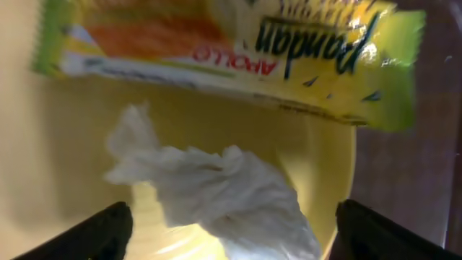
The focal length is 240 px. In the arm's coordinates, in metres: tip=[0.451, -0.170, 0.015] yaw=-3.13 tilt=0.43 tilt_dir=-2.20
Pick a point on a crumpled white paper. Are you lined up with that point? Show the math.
Crumpled white paper: pixel (216, 189)
Going straight down, the gripper lands at: (230, 213)
Error right in the image ≈ -0.008 m
Error up in the image ≈ 0.014 m
Image right, in the arm's axes = (cos(yaw), sin(yaw)) = (cos(-3.13), sin(-3.13)) = (-1.000, -0.012)
Image up, in the arm's axes = (-sin(yaw), cos(yaw)) = (0.012, -1.000)
Move = error right · image right + error up · image up = -0.008 · (-1.000, -0.012) + 0.014 · (0.012, -1.000) = (0.008, -0.014) m
New position = tip + move = (0.451, -0.170) + (0.008, -0.014) = (0.459, -0.184) m
Distance to move = √(0.008² + (-0.014)²) = 0.016 m
Lined up (within 0.02 m)? 0.016 < 0.02, so yes
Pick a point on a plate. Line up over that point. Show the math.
Plate: pixel (65, 144)
Going straight down, the gripper lands at: (230, 213)
Error right in the image ≈ -0.065 m
Error up in the image ≈ 0.027 m
Image right, in the arm's axes = (cos(yaw), sin(yaw)) = (cos(-3.13), sin(-3.13)) = (-1.000, -0.012)
Image up, in the arm's axes = (-sin(yaw), cos(yaw)) = (0.012, -1.000)
Move = error right · image right + error up · image up = -0.065 · (-1.000, -0.012) + 0.027 · (0.012, -1.000) = (0.065, -0.026) m
New position = tip + move = (0.451, -0.170) + (0.065, -0.026) = (0.516, -0.196) m
Distance to move = √(0.065² + (-0.026)²) = 0.070 m
Lined up already (within 0.02 m)? 0.070 ≥ 0.02, so no
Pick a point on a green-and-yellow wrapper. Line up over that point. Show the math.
Green-and-yellow wrapper: pixel (231, 50)
Going straight down, the gripper lands at: (230, 213)
Error right in the image ≈ -0.001 m
Error up in the image ≈ 0.064 m
Image right, in the arm's axes = (cos(yaw), sin(yaw)) = (cos(-3.13), sin(-3.13)) = (-1.000, -0.012)
Image up, in the arm's axes = (-sin(yaw), cos(yaw)) = (0.012, -1.000)
Move = error right · image right + error up · image up = -0.001 · (-1.000, -0.012) + 0.064 · (0.012, -1.000) = (0.002, -0.064) m
New position = tip + move = (0.451, -0.170) + (0.002, -0.064) = (0.453, -0.234) m
Distance to move = √(0.002² + (-0.064)²) = 0.064 m
Lined up already (within 0.02 m)? 0.064 ≥ 0.02, so no
